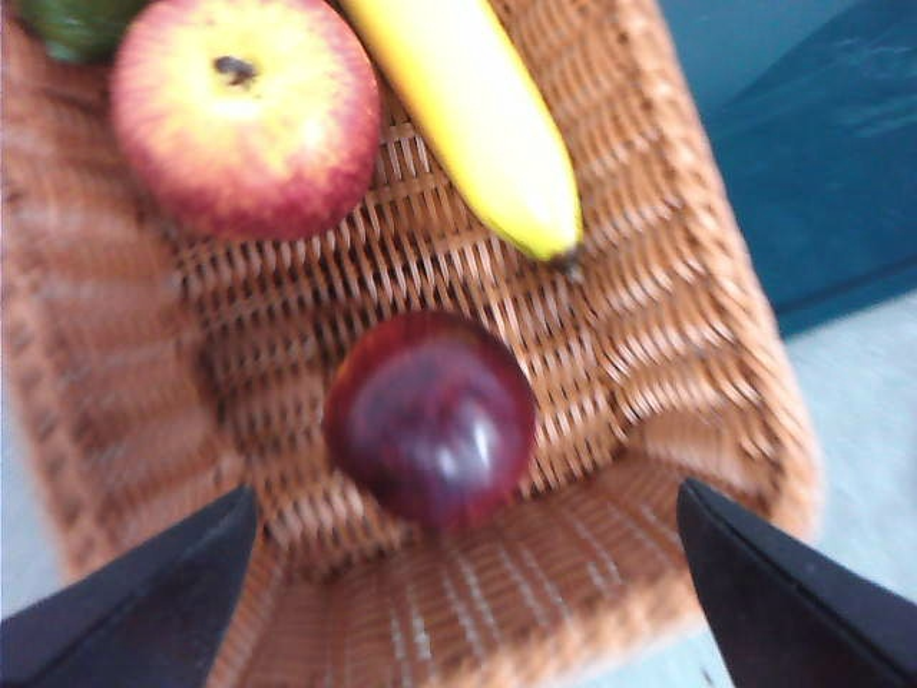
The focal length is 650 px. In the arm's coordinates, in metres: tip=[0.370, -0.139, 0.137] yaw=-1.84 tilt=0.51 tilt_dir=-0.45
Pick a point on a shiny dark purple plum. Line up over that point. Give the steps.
Shiny dark purple plum: at (427, 423)
Where the gripper would land: (455, 485)
Gap right in the image ≈ -0.007 m
Gap up in the image ≈ 0.016 m
Image right, in the arm's axes = (cos(yaw), sin(yaw)) = (cos(-1.84), sin(-1.84)) = (-0.266, -0.964)
Image up, in the arm's axes = (-sin(yaw), cos(yaw)) = (0.964, -0.266)
Move = gap right × image right + gap up × image up = -0.007 × (-0.266, -0.964) + 0.016 × (0.964, -0.266) = (0.017, 0.002) m
New position = tip + move = (0.370, -0.139) + (0.017, 0.002) = (0.387, -0.137) m
Distance to move = √(0.017² + 0.002²) = 0.017 m
Lined up to begin with (within 0.02 m)? 0.017 < 0.02, so yes
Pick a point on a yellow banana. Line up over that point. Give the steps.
Yellow banana: at (447, 56)
Where the gripper would land: (455, 485)
Gap right in the image ≈ -0.001 m
Gap up in the image ≈ 0.124 m
Image right, in the arm's axes = (cos(yaw), sin(yaw)) = (cos(-1.84), sin(-1.84)) = (-0.266, -0.964)
Image up, in the arm's axes = (-sin(yaw), cos(yaw)) = (0.964, -0.266)
Move = gap right × image right + gap up × image up = -0.001 × (-0.266, -0.964) + 0.124 × (0.964, -0.266) = (0.120, -0.032) m
New position = tip + move = (0.370, -0.139) + (0.120, -0.032) = (0.490, -0.171) m
Distance to move = √(0.120² + (-0.032)²) = 0.124 m
Lined up to begin with (within 0.02 m)? 0.124 ≥ 0.02, so no
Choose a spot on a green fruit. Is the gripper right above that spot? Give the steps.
Green fruit: at (80, 29)
Where the gripper would land: (455, 485)
Gap right in the image ≈ -0.106 m
Gap up in the image ≈ 0.127 m
Image right, in the arm's axes = (cos(yaw), sin(yaw)) = (cos(-1.84), sin(-1.84)) = (-0.266, -0.964)
Image up, in the arm's axes = (-sin(yaw), cos(yaw)) = (0.964, -0.266)
Move = gap right × image right + gap up × image up = -0.106 × (-0.266, -0.964) + 0.127 × (0.964, -0.266) = (0.151, 0.068) m
New position = tip + move = (0.370, -0.139) + (0.151, 0.068) = (0.521, -0.071) m
Distance to move = √(0.151² + 0.068²) = 0.166 m
Lined up (within 0.02 m)? 0.166 ≥ 0.02, so no
